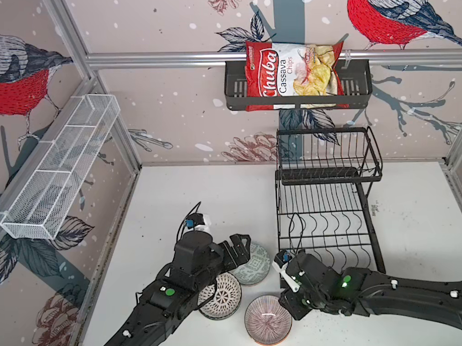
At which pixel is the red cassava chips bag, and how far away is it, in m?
(272, 69), 0.883 m
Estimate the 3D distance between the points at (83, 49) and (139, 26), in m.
0.175
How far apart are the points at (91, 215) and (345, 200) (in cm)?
78.7
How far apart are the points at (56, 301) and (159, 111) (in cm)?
62.7
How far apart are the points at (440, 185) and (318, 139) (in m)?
0.470
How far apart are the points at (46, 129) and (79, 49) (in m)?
0.258
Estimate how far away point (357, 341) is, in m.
0.834
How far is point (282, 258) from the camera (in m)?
0.753
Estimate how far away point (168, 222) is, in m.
1.073
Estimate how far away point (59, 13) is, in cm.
83.0
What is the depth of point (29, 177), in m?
0.706
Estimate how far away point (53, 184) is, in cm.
75.7
